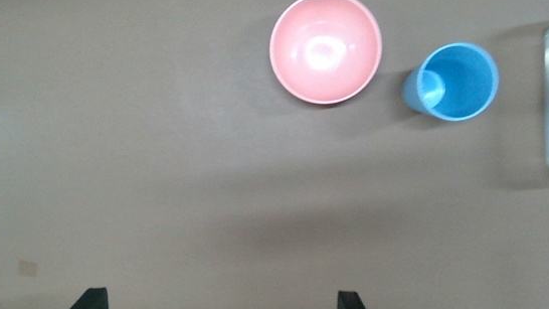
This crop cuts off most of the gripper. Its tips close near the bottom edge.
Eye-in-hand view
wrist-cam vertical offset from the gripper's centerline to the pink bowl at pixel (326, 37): Up 0.18 m
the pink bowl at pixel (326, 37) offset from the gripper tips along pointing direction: 0.37 m
